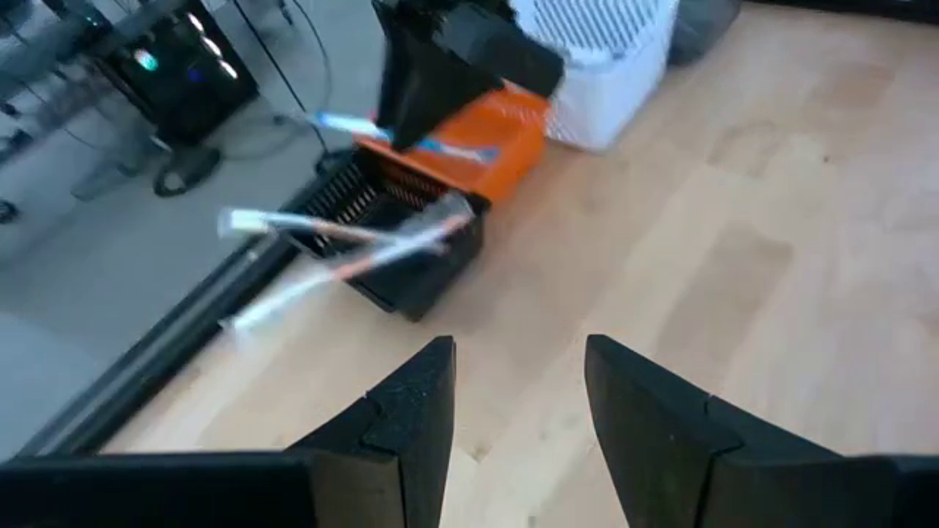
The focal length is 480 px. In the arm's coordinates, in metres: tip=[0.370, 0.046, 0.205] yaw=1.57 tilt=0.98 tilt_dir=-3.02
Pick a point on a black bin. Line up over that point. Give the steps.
Black bin: at (373, 191)
Where the gripper would land: (554, 508)
Offset right in the picture ≈ -0.142 m
Offset up in the picture ≈ 0.272 m
Picture right, in the arm's axes = (cos(yaw), sin(yaw)) = (cos(1.57), sin(1.57)) = (0.001, 1.000)
Picture up, in the arm's axes = (-sin(yaw), cos(yaw)) = (-1.000, 0.001)
Move = offset right × picture right + offset up × picture up = -0.142 × (0.001, 1.000) + 0.272 × (-1.000, 0.001) = (-0.272, -0.142) m
Target = tip + move = (0.370, 0.046) + (-0.272, -0.142) = (0.098, -0.096) m
Distance to move = √((-0.272)² + (-0.142)²) = 0.307 m
Lined up already (within 0.02 m)? 0.307 ≥ 0.02, so no
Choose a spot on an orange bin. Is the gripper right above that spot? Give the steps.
Orange bin: at (501, 122)
Where the gripper would land: (554, 508)
Offset right in the picture ≈ -0.018 m
Offset up in the picture ≈ 0.327 m
Picture right, in the arm's axes = (cos(yaw), sin(yaw)) = (cos(1.57), sin(1.57)) = (0.001, 1.000)
Picture up, in the arm's axes = (-sin(yaw), cos(yaw)) = (-1.000, 0.001)
Move = offset right × picture right + offset up × picture up = -0.018 × (0.001, 1.000) + 0.327 × (-1.000, 0.001) = (-0.327, -0.018) m
Target = tip + move = (0.370, 0.046) + (-0.327, -0.018) = (0.043, 0.028) m
Distance to move = √((-0.327)² + (-0.018)²) = 0.327 m
Lined up (within 0.02 m)? 0.327 ≥ 0.02, so no
